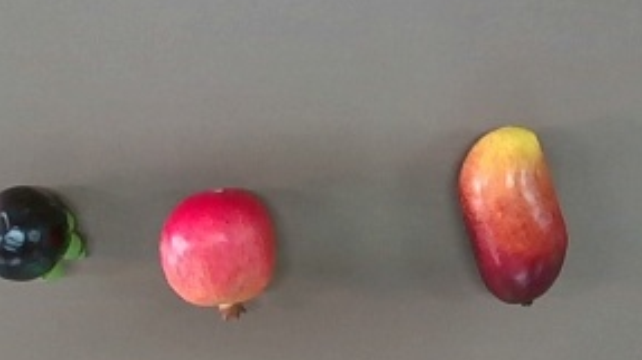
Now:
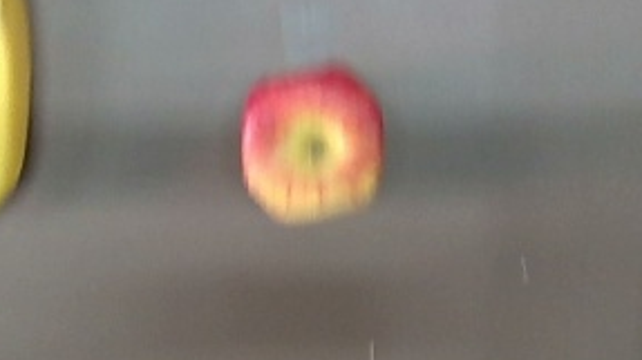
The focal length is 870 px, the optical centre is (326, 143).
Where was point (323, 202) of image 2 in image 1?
out of view
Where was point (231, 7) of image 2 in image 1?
out of view
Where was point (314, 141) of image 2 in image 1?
out of view
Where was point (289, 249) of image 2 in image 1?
out of view
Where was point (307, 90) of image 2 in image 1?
out of view
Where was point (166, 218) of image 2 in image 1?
out of view
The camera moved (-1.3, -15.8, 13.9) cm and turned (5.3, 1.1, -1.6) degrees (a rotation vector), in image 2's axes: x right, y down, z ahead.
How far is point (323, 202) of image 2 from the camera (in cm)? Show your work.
In image 1: out of view, so can't triangulate
Estimated depth ≈ 36.9 cm
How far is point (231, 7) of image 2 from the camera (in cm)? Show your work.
In image 1: out of view, so can't triangulate
Estimated depth ≈ 42.0 cm
